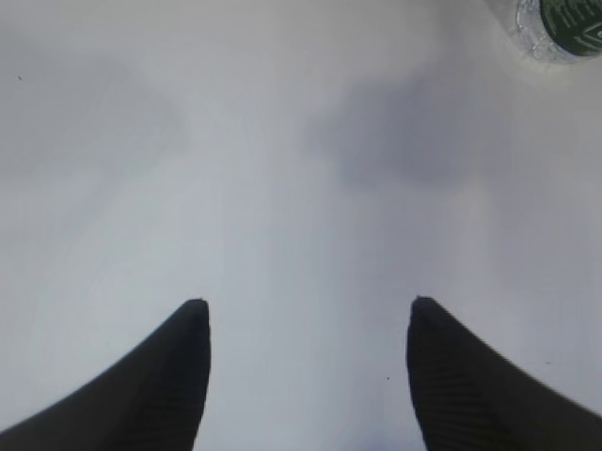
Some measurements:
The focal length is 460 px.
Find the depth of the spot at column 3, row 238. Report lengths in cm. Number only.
25.3
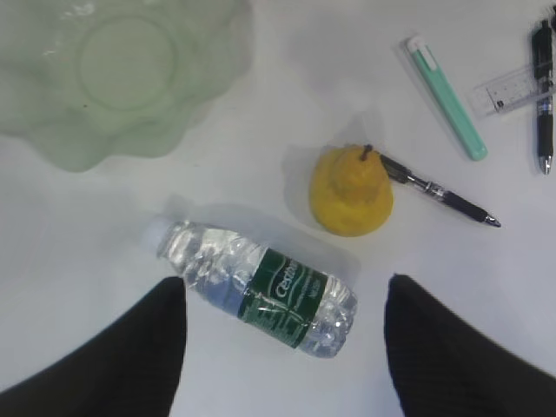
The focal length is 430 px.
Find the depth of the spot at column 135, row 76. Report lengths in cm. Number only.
39.0
